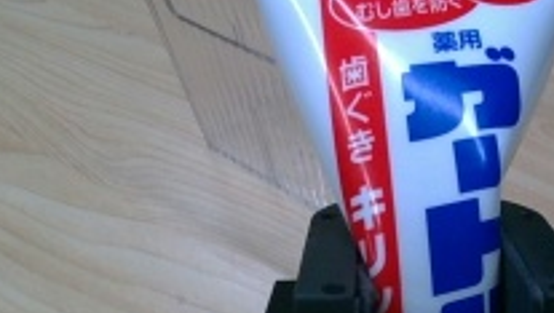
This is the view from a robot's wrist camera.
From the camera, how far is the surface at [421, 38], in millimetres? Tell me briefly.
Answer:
The surface at [421, 38] is at a depth of 82 mm.
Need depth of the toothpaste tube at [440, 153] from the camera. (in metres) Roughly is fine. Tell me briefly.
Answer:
In camera coordinates, the toothpaste tube at [440, 153] has a depth of 0.08 m.
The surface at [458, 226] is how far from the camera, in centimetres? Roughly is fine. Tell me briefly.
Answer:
In camera coordinates, the surface at [458, 226] has a depth of 8 cm.
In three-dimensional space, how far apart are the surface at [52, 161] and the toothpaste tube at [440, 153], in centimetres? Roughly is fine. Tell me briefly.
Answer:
The distance separating the surface at [52, 161] and the toothpaste tube at [440, 153] is roughly 28 cm.
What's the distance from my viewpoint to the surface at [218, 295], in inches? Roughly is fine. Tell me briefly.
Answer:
The camera sees the surface at [218, 295] at a depth of 10 in.
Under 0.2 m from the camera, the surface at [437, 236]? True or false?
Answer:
True
